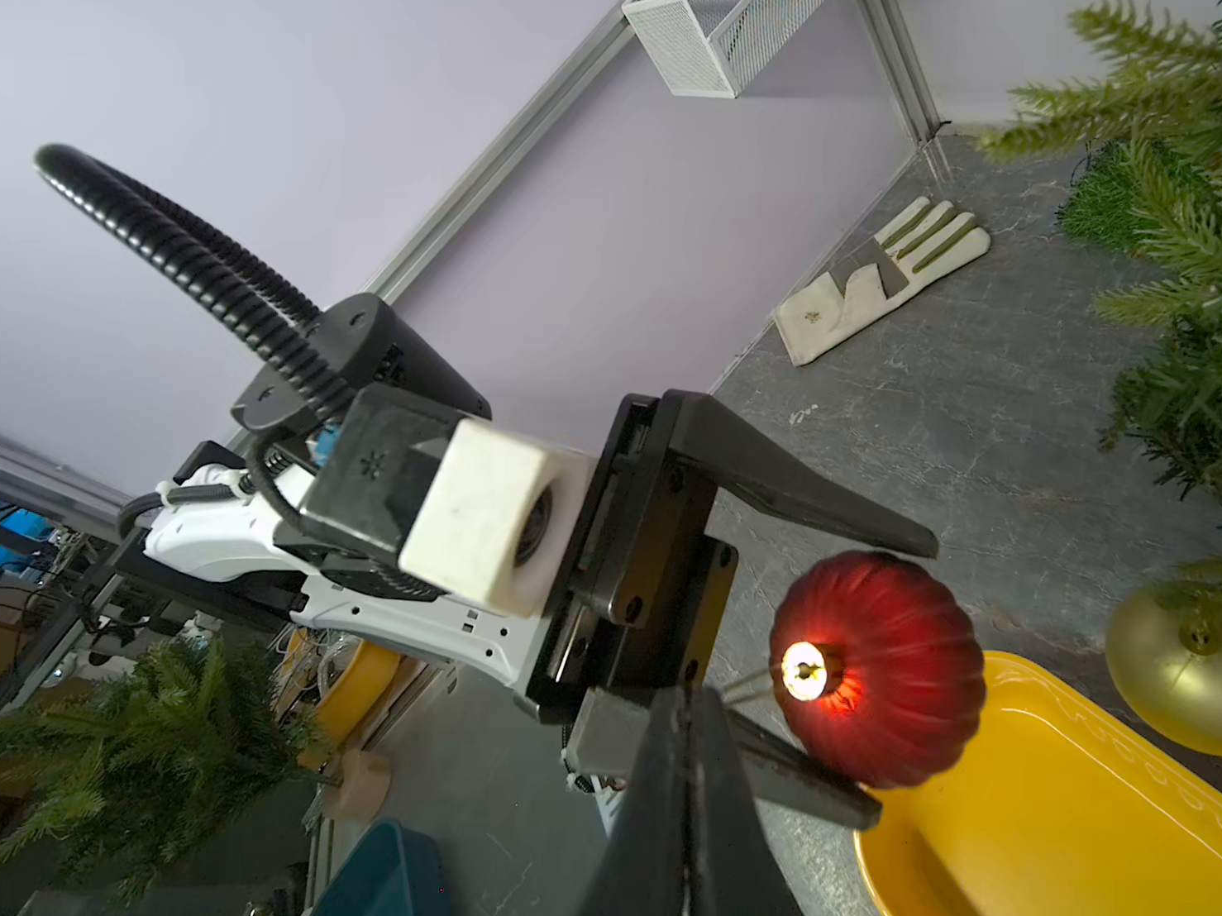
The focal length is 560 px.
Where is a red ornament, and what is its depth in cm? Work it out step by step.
Position in the image: (876, 659)
Opposite edges: (772, 673), (983, 665)
Size in pixels = √((983 - 772)² + (673 - 665)²) = 211 px
Physical size ≈ 5.0 cm
Distance = focal length × physical size / size in pixels = 560 × 5.0 / 211 = 13.3 cm
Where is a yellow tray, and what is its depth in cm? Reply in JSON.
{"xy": [1064, 824], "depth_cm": 34.2}
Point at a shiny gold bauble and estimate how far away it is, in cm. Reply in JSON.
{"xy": [1213, 676], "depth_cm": 20.1}
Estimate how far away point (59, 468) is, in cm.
55.2
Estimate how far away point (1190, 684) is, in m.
0.20
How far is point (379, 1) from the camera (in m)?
0.53
